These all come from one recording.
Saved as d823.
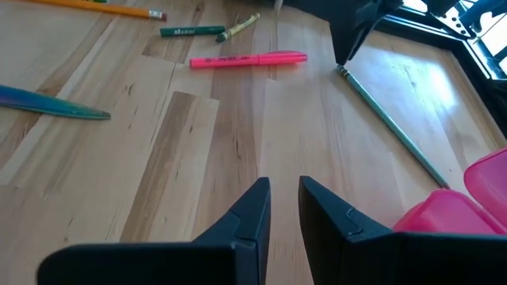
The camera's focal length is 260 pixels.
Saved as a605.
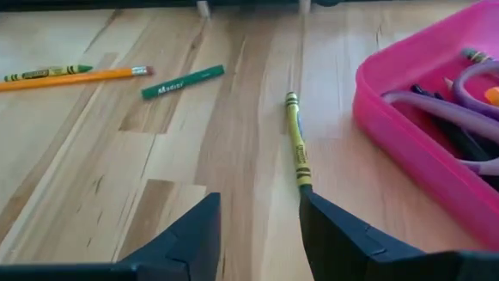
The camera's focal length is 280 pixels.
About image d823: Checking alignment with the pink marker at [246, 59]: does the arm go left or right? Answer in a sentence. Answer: With respect to the fingers, the pink marker at [246, 59] is located on the left.
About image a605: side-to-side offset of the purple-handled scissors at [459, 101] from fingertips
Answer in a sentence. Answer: To line the gripper up with the purple-handled scissors at [459, 101], it needs to move 5.4 in right.
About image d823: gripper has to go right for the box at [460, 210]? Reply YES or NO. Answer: YES.
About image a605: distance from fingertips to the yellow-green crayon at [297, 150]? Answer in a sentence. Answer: The yellow-green crayon at [297, 150] is located 3.6 in from the end effector's fingertips.
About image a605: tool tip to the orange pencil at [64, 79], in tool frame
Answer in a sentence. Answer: For the jaws to reach the orange pencil at [64, 79], they need to travel 6.9 in left, 1.2 in up and 7.3 in forward.
